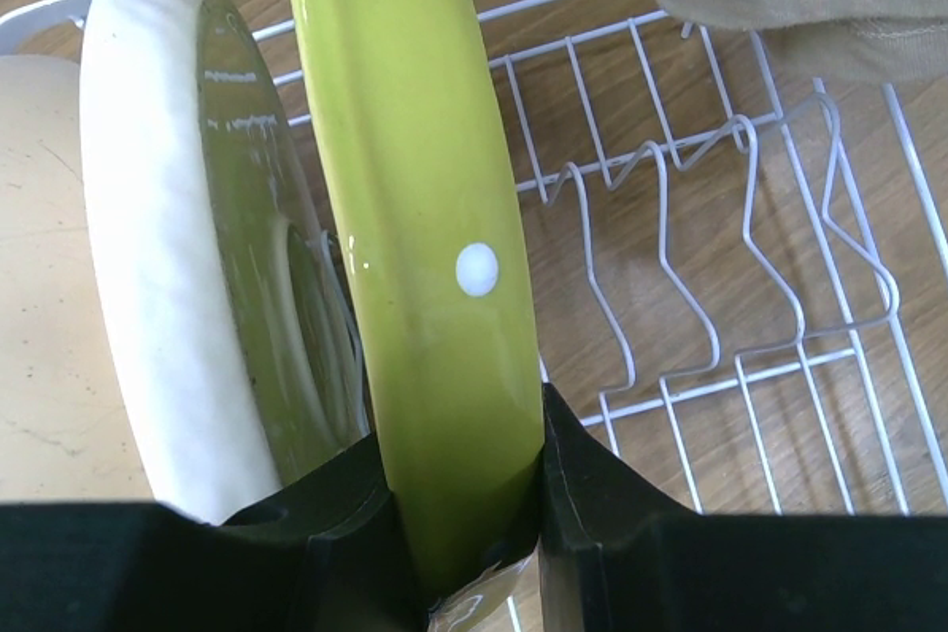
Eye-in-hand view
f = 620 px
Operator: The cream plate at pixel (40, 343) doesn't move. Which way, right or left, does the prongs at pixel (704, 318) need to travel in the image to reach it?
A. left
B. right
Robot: A
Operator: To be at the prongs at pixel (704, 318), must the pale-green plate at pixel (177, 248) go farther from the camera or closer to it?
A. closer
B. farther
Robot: B
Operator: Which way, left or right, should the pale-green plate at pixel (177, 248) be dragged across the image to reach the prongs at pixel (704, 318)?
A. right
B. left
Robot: A
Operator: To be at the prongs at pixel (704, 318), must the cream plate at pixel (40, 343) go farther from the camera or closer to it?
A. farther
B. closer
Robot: A
